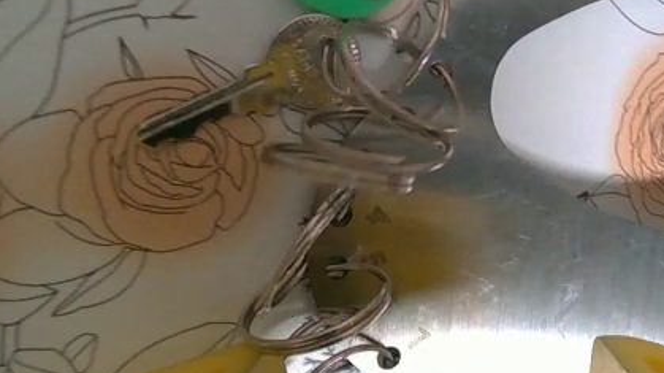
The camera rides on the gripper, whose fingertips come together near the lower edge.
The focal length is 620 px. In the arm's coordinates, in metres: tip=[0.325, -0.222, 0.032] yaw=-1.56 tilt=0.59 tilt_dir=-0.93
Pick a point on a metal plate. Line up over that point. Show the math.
Metal plate: at (511, 273)
Where the gripper would land: (392, 328)
Offset right in the picture ≈ 0.024 m
Offset up in the picture ≈ 0.006 m
Picture right, in the arm's axes = (cos(yaw), sin(yaw)) = (cos(-1.56), sin(-1.56)) = (0.011, -1.000)
Picture up, in the arm's axes = (-sin(yaw), cos(yaw)) = (1.000, 0.011)
Move = offset right × picture right + offset up × picture up = 0.024 × (0.011, -1.000) + 0.006 × (1.000, 0.011) = (0.006, -0.024) m
New position = tip + move = (0.325, -0.222) + (0.006, -0.024) = (0.331, -0.246) m
Distance to move = √(0.006² + (-0.024)²) = 0.025 m
Lined up before moving (within 0.02 m)? 0.025 ≥ 0.02, so no
